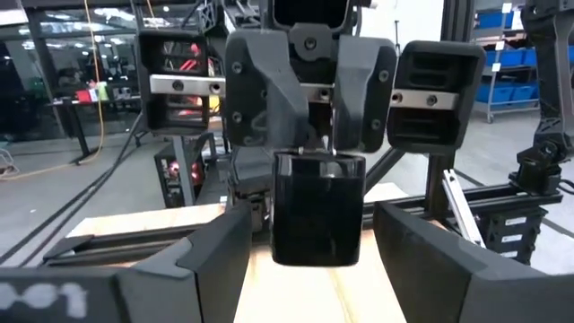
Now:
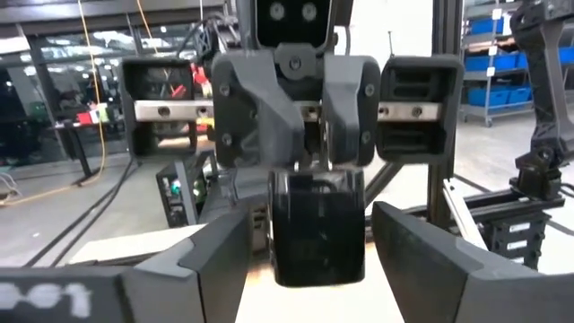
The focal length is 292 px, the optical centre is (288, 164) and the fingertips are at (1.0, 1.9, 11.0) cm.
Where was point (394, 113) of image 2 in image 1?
[407, 101]
